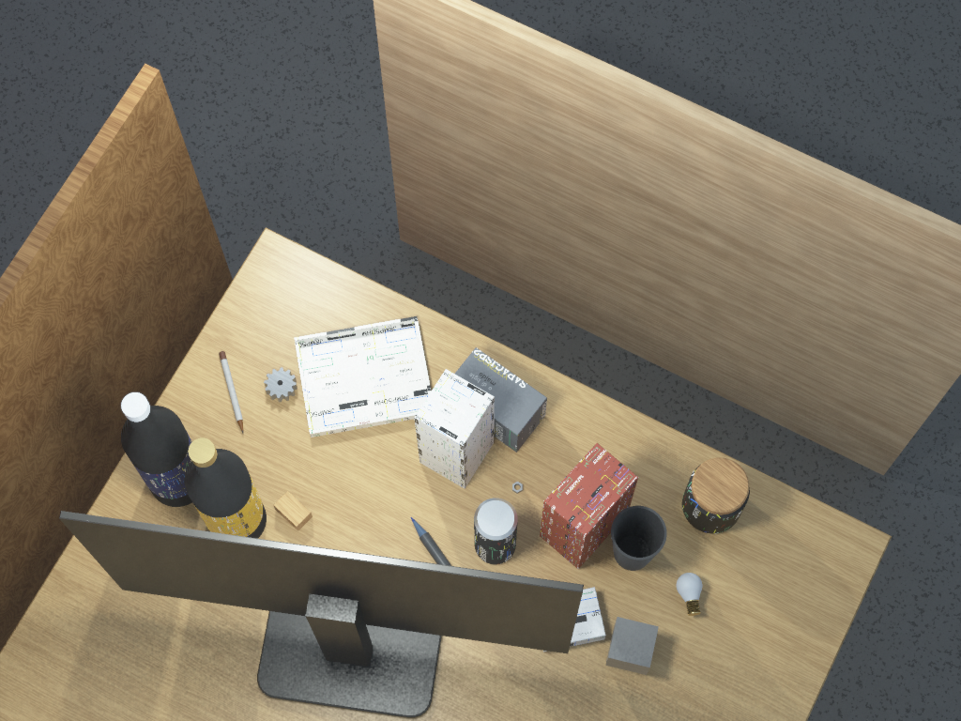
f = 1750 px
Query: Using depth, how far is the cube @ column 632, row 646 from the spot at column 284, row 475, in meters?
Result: 0.50
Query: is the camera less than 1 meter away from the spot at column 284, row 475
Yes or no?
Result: no
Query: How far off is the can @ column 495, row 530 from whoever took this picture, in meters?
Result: 2.11
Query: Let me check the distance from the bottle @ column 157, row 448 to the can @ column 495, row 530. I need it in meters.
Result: 0.42
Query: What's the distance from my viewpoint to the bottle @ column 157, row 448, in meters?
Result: 2.06
